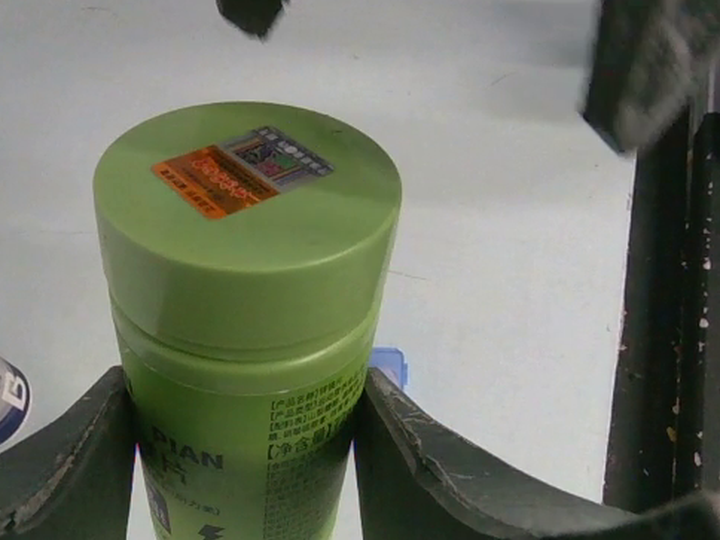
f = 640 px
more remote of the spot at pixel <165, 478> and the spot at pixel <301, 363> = the spot at pixel <165, 478>
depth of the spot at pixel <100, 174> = 10 centimetres
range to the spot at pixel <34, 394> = 33 centimetres
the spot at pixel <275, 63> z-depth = 44 centimetres
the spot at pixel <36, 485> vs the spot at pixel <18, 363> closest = the spot at pixel <36, 485>
